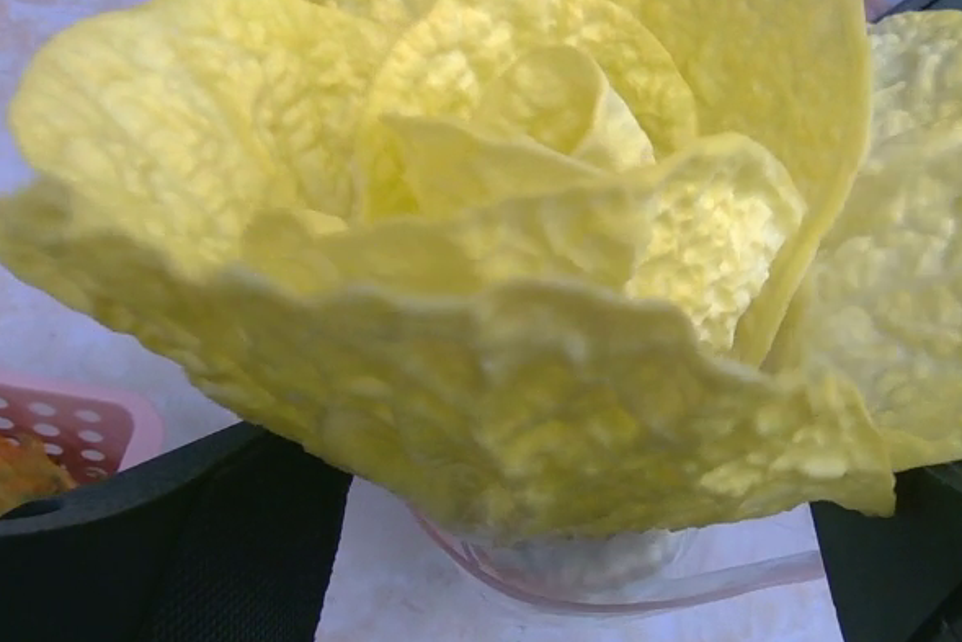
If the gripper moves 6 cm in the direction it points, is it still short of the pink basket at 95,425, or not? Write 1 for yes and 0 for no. 0
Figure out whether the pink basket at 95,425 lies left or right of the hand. Left, no doubt.
